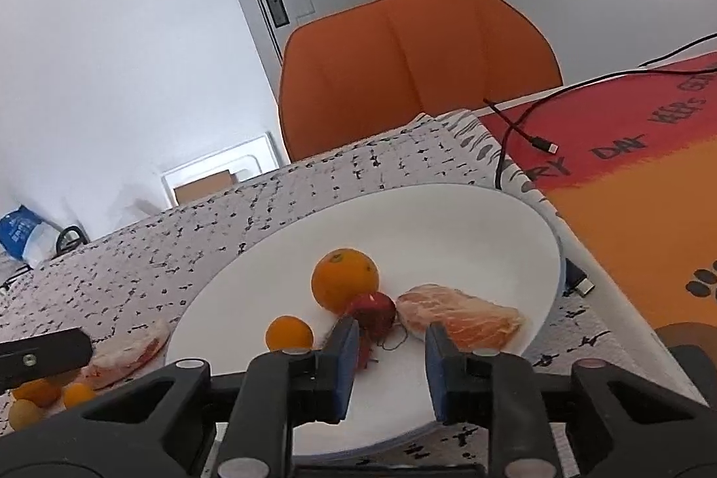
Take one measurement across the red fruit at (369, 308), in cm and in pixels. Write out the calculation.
True size ≈ 2.3 cm
Opposite edges: (357, 296), (390, 329)
Apparent size = √((390 - 357)² + (329 - 296)²) = 47 px
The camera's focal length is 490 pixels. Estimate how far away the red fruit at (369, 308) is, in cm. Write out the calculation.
Depth = focal length × true size / apparent size = 490 × 2.3 / 47 = 24.0 cm
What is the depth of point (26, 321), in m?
0.41
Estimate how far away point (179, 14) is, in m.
1.52
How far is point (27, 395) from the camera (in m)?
0.25
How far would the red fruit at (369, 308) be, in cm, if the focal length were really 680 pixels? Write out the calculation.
Depth = focal length × true size / apparent size = 680 × 2.3 / 47 = 33.3 cm
